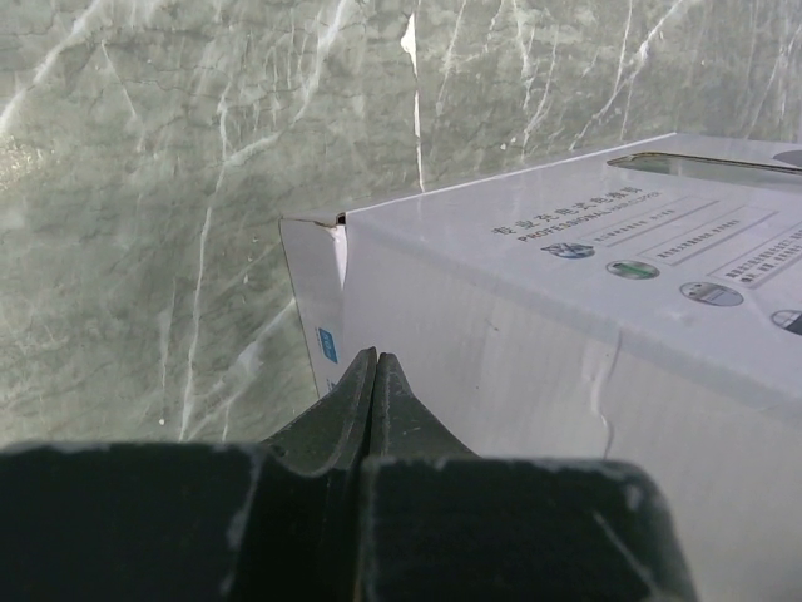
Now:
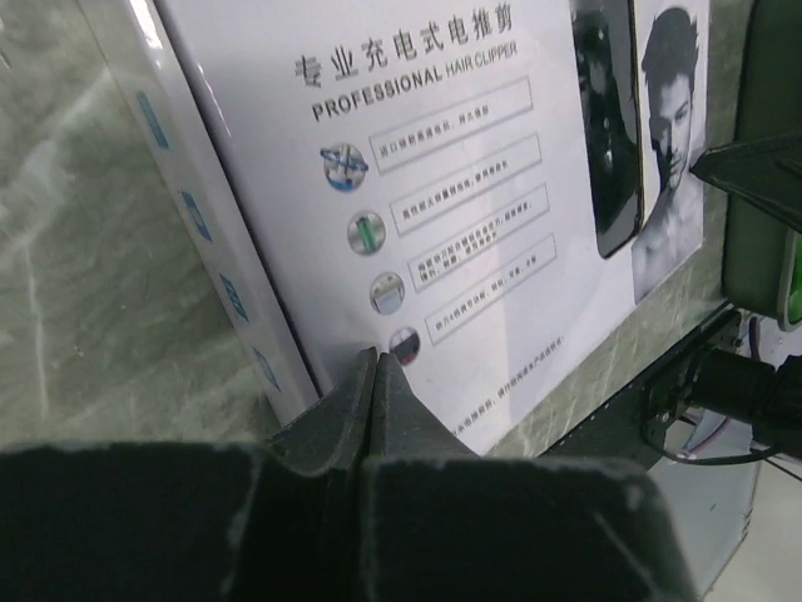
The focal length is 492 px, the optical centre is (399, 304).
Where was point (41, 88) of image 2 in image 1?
[258, 312]
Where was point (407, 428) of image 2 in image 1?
on the gripper
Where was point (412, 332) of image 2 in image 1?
hidden
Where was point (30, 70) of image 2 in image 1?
[255, 303]
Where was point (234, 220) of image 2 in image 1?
hidden
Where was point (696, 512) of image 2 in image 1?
out of view
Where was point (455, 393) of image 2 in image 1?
hidden
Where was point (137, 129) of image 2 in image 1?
[302, 333]
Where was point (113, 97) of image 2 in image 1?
[293, 314]
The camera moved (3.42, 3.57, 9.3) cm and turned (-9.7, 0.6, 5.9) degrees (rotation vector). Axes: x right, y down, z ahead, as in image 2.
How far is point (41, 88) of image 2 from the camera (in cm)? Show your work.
Same point in image 1: (258, 312)
Lens distortion: small
With the camera's turn undone = (258, 312) rotated by (9.7, -0.6, -5.9) degrees = (248, 243)
Shift in x = 248 − 41 = 207 px
Pixels from centre = 248 − 399 = -151 px
Depth = (focal length × move right − pixels from centre × move ahead) / shift = (492 × 3.42 − (-151) × 9.3) / 207 = (1682.64 − (-1404.3)) / 207 = 3086.94 / 207 = 14.9 cm
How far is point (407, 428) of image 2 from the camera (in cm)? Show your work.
Same point in image 1: it moves with the camera, so can't triangulate
Depth by eye ≈ 8.7 cm
